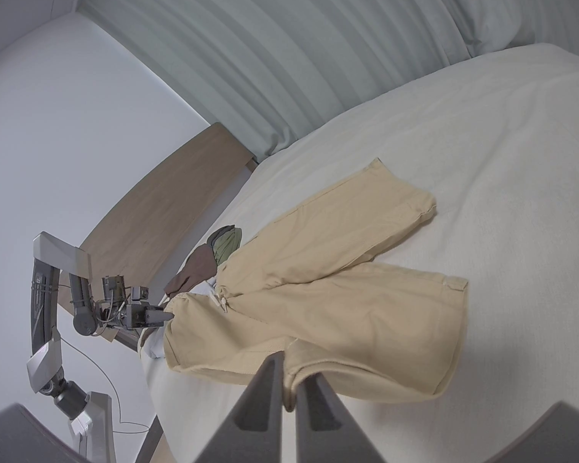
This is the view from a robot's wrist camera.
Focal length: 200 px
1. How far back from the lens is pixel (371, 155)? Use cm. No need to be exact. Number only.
44
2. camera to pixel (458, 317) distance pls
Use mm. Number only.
127
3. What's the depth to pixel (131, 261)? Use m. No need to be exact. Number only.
0.82
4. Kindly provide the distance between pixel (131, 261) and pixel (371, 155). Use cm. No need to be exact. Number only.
111
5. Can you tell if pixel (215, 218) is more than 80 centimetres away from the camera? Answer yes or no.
Yes.
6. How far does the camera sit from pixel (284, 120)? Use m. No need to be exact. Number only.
1.22
